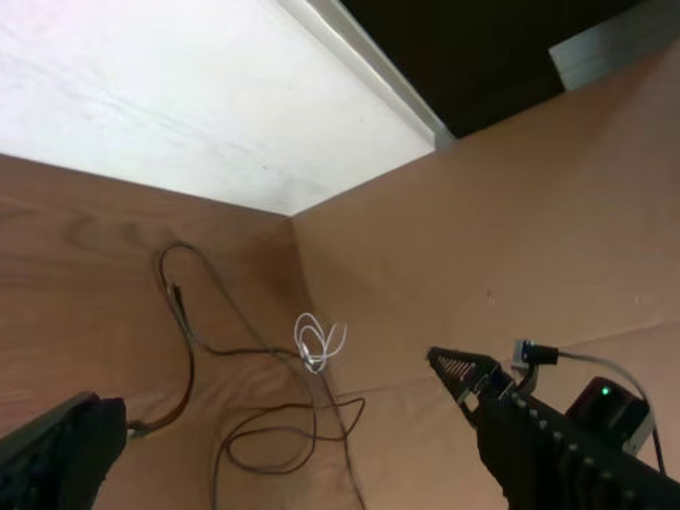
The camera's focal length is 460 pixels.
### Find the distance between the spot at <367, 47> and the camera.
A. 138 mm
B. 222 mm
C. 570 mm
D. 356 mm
C. 570 mm

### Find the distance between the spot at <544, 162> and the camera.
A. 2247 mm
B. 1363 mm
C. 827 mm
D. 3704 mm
C. 827 mm

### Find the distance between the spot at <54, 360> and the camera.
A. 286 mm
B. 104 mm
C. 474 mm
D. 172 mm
C. 474 mm

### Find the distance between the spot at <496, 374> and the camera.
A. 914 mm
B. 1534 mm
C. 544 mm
C. 544 mm

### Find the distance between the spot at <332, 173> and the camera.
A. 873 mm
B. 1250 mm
A. 873 mm

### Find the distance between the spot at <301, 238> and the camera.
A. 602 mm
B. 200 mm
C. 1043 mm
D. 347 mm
C. 1043 mm

